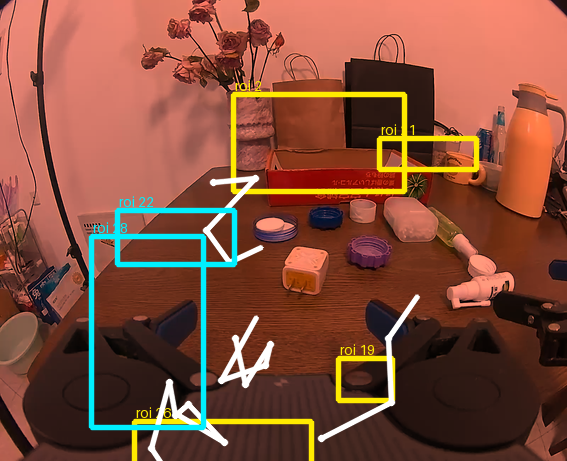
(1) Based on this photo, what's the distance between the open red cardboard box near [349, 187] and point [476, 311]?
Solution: 32.4 centimeters
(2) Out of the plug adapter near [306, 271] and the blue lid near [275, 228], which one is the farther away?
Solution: the blue lid
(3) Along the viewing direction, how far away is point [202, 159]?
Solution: 88.3 centimeters
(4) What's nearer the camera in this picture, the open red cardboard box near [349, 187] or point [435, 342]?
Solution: point [435, 342]
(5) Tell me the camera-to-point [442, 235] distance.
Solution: 35.1 centimeters
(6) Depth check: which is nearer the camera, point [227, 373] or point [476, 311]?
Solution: point [227, 373]
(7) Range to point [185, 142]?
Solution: 85.6 centimeters
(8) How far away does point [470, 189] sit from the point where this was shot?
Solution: 58.8 centimeters
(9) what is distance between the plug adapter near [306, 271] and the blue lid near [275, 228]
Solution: 13.0 centimeters
